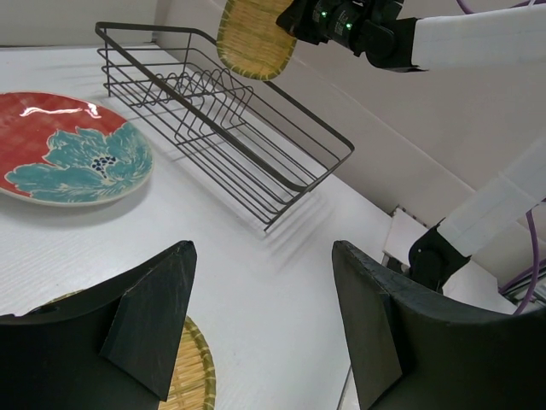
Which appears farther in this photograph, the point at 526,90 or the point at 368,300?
the point at 526,90

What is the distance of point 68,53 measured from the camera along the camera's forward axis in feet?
1.958

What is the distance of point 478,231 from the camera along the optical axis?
411 millimetres

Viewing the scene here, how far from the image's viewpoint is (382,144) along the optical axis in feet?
2.373

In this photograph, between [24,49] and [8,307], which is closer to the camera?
[8,307]

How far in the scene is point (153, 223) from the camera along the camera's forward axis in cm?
42.1

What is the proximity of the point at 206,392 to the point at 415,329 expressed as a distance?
0.925 ft

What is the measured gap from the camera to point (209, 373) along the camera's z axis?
0.304 metres

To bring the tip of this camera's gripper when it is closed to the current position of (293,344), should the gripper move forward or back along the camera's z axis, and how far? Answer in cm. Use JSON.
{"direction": "forward", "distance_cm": 23.8}

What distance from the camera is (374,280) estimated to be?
0.094m

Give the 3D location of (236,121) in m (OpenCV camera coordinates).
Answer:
(-0.082, -0.187, 0.709)

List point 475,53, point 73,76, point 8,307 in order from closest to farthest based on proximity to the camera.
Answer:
1. point 8,307
2. point 475,53
3. point 73,76

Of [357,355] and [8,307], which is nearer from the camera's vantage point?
[357,355]

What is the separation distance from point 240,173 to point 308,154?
0.759ft

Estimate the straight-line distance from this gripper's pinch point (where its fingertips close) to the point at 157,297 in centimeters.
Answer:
5.7

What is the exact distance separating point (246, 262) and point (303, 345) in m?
0.126

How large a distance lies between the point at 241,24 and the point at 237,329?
1.645 feet

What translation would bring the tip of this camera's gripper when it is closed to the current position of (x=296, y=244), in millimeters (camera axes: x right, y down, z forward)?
(38, 37, 366)

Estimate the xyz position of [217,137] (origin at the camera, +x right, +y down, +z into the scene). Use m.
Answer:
(-0.110, -0.137, 0.629)

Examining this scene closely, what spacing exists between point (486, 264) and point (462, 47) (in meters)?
0.519

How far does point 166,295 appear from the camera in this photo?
0.112 metres

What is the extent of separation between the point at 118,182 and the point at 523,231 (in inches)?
29.62

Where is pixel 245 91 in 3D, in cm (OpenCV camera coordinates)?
(-7.2, -28.3, 80.0)

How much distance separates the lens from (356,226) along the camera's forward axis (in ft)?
2.067

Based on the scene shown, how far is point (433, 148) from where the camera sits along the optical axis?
0.680 meters

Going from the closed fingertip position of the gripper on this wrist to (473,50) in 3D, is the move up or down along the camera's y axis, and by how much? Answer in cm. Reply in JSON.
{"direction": "up", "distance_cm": 19.7}

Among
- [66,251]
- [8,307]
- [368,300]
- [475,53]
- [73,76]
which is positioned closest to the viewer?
[368,300]
